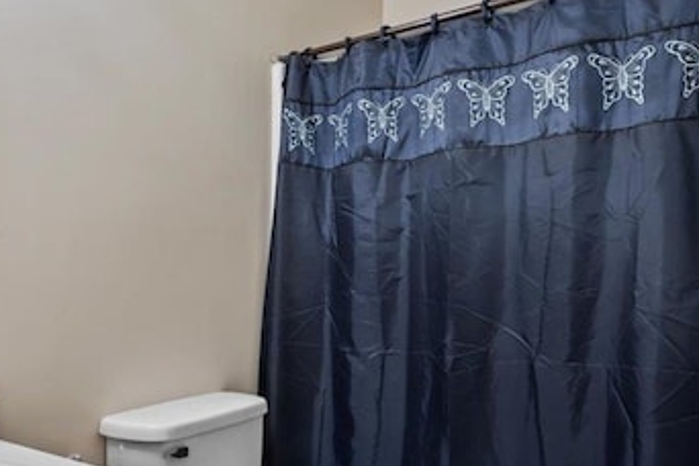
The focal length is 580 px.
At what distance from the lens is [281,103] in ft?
6.14

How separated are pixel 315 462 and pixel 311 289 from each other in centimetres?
53

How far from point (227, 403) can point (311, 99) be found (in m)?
0.97

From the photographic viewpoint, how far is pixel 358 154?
1.78 meters

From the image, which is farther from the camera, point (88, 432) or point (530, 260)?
point (530, 260)

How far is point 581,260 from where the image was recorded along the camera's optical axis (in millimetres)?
1486

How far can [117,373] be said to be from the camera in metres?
1.30

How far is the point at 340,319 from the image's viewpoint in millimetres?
1732

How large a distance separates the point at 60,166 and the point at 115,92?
25 cm

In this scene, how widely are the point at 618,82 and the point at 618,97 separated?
3 centimetres

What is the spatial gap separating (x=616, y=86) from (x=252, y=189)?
977 millimetres

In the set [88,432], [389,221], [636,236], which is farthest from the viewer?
[389,221]

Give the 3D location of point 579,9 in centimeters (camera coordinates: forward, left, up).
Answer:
(154, -53, 52)

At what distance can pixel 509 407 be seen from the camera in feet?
4.92

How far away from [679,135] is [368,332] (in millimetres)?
865

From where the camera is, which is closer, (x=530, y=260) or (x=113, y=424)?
(x=113, y=424)

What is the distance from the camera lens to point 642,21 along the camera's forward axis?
4.85 ft

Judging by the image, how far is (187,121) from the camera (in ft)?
5.15

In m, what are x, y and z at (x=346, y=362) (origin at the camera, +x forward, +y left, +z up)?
(1.71, 0.02, -0.39)

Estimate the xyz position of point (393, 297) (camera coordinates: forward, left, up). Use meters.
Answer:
(1.68, -0.12, -0.19)

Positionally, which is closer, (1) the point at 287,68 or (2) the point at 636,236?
(2) the point at 636,236

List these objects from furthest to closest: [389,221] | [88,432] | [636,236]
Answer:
[389,221] > [636,236] > [88,432]

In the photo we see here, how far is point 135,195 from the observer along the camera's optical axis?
1390 mm
